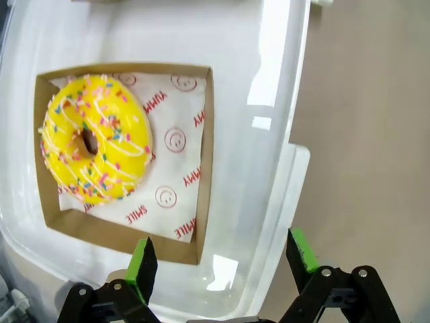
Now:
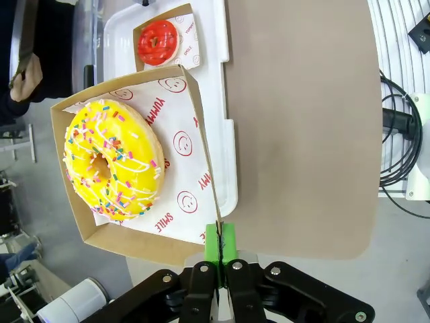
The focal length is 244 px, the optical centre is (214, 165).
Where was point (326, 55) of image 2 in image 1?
out of view
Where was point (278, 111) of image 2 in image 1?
[385, 152]
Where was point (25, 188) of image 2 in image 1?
out of view
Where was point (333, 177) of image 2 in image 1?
[409, 269]
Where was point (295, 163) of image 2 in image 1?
[374, 250]
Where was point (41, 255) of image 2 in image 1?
out of view
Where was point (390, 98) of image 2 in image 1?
out of view
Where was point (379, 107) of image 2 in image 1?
out of view
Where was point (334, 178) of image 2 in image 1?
[409, 271]
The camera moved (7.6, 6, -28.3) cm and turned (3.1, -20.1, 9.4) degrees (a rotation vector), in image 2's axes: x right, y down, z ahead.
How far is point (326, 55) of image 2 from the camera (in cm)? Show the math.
Same point in image 1: out of view, so can't triangulate
Depth by eye ≈ 33.7 cm
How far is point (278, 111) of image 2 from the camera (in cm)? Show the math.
Same point in image 1: (385, 152)
Lens distortion: too large to triangulate
Depth by eye ≈ 39.0 cm
